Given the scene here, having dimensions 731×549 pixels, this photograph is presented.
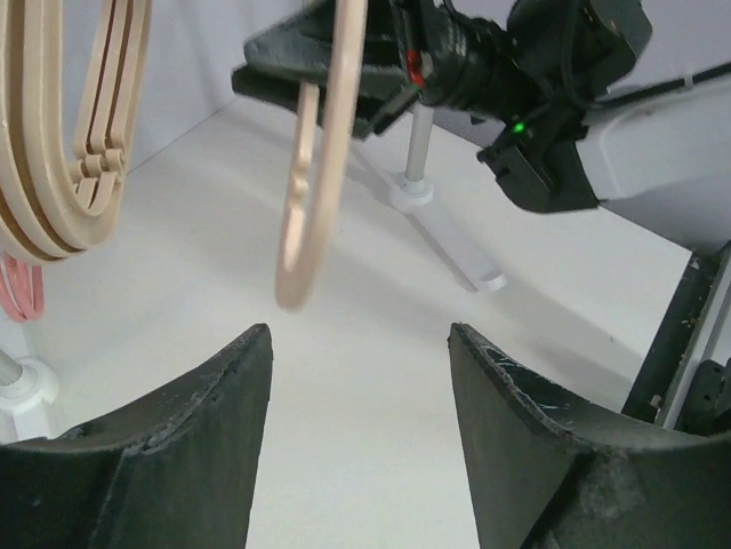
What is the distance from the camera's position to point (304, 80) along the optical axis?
246 millimetres

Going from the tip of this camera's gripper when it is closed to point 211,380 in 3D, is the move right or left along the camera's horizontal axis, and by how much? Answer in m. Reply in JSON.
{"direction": "left", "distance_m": 0.029}

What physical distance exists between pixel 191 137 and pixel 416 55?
1.861ft

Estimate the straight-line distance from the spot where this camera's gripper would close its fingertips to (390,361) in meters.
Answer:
0.412

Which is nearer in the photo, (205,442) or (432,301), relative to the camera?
(205,442)

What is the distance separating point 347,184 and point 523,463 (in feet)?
2.114

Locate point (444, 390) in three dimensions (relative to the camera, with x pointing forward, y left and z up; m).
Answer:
(0.536, -0.087, -0.127)

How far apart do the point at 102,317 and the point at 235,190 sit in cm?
24.0

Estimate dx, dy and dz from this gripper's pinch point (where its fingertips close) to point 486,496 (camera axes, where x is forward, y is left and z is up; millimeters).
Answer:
(-45, -27, -29)

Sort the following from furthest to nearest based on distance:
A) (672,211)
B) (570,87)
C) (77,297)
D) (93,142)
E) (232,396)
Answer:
(672,211) > (77,297) > (570,87) > (93,142) > (232,396)

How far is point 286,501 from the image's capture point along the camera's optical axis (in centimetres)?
47.0

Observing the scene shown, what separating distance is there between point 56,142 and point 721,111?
323 mm

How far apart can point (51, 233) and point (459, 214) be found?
0.548m

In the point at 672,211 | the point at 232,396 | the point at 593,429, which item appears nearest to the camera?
the point at 593,429

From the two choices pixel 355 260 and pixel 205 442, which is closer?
pixel 205 442

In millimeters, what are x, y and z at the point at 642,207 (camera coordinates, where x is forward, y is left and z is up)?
(722, -410, 99)

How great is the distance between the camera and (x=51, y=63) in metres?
0.170

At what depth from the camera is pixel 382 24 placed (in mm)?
271

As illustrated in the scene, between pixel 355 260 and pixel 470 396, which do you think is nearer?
pixel 470 396

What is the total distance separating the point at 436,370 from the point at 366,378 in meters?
0.080

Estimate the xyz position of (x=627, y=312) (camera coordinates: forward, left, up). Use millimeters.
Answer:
(598, -322, -47)

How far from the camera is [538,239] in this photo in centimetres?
65.5

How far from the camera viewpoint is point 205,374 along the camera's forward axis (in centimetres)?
10.1

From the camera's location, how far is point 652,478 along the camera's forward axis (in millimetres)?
47

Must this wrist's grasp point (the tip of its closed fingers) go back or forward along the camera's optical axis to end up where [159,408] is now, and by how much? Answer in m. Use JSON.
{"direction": "back", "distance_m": 0.066}

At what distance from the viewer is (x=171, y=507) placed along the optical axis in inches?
2.75

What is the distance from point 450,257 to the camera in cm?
63.3
